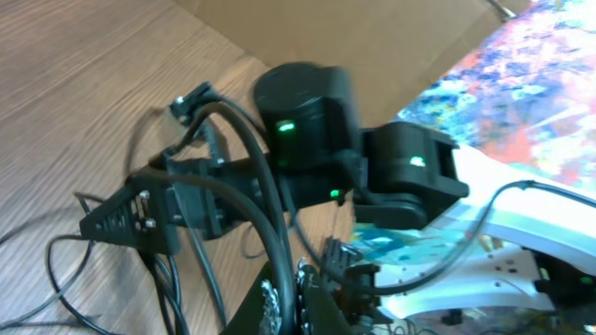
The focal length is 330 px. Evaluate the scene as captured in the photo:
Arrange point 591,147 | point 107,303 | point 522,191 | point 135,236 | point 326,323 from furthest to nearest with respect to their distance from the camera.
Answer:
point 591,147, point 107,303, point 522,191, point 135,236, point 326,323

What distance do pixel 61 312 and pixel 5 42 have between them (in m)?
0.469

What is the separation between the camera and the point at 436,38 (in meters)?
0.732

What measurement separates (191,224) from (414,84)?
2.424 feet

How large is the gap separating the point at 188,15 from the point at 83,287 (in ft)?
2.260

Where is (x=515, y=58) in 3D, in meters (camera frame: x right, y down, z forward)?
(0.495, -0.249, 0.733)

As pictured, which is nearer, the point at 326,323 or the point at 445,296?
the point at 326,323

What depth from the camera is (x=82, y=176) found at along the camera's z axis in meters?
0.499

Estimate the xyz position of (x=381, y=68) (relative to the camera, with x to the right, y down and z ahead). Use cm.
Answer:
(21.2, -25.1, 81.7)

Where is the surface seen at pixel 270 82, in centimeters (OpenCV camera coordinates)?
(-2.0, -6.1, 23.0)

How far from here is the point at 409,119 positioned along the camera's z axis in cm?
92.4

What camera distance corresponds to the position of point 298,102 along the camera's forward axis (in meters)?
0.214

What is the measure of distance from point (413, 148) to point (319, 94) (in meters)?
0.092

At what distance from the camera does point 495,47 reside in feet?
2.397

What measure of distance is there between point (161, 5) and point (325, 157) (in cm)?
77.8

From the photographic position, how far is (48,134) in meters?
0.506

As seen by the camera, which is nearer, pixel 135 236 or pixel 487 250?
pixel 135 236

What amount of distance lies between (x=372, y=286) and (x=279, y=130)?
12.62 inches

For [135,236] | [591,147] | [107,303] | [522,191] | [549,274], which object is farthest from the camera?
[591,147]

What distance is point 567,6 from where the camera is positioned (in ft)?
2.099

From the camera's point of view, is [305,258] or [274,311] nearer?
[274,311]

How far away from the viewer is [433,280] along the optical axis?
0.414 meters

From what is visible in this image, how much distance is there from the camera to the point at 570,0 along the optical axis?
632 mm
